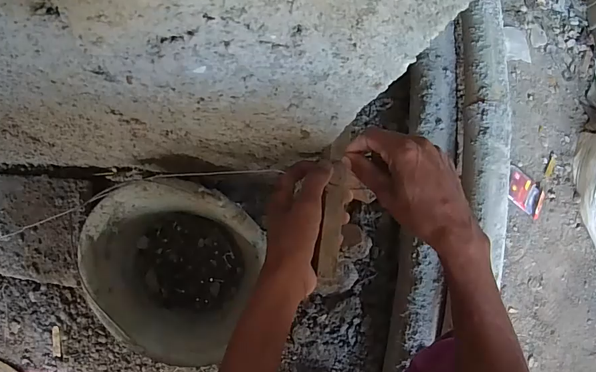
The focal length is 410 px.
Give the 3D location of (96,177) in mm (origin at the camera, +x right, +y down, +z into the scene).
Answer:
(-342, -23, 645)

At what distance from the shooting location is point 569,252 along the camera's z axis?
2.739 ft

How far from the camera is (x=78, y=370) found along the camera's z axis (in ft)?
2.02

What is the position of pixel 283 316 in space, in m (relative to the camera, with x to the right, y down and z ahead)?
(-0.013, 0.116, 0.355)

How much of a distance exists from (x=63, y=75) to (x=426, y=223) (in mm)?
308

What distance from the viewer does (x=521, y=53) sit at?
2.934 feet

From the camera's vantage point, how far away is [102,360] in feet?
2.05

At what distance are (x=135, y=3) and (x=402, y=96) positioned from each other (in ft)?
2.15

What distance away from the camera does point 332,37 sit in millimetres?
210

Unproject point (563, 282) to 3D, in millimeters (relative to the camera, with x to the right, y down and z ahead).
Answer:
(643, 205, 820)

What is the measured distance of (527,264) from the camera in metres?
0.80

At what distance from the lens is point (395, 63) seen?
23.3 cm

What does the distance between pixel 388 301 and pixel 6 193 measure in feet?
2.35

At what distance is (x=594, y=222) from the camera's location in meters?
0.79

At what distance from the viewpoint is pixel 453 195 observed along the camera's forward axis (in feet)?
1.10
